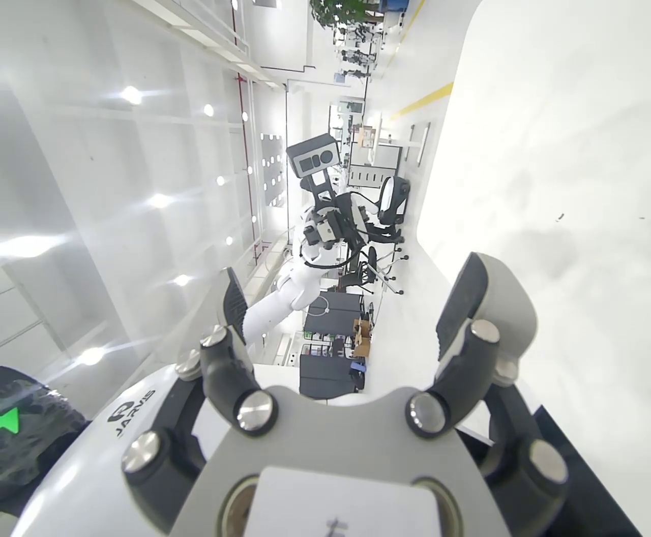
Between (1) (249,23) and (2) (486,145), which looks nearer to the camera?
(2) (486,145)

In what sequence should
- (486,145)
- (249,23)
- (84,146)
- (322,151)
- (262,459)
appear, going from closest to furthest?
(262,459), (322,151), (486,145), (84,146), (249,23)

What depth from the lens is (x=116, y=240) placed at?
3.989 metres

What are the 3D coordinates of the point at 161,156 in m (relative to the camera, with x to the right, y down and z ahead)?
(-3.727, -1.915, 4.600)

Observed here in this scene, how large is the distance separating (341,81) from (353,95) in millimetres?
470

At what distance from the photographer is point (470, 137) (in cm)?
48.9

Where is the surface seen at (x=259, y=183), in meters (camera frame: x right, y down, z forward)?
(-2.788, -2.185, 7.324)

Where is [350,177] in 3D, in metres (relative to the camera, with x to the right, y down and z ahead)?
(0.081, -1.173, 3.621)

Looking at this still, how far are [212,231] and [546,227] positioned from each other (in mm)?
6810

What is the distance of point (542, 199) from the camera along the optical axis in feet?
0.990

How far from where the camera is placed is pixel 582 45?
0.264 metres

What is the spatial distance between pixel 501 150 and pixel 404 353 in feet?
8.788

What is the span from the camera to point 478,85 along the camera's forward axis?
47.5 cm

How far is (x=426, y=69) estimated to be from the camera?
9.126 feet

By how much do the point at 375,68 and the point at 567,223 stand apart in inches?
271.74

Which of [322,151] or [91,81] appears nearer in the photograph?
[322,151]

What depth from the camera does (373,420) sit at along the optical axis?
0.195ft

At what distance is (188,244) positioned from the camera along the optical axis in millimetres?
5322

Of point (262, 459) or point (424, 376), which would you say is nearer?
point (262, 459)

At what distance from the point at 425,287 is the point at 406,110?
2816mm

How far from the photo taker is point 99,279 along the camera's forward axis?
3817mm

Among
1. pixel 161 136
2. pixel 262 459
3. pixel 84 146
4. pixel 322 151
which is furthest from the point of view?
pixel 161 136

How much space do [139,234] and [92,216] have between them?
0.713 m
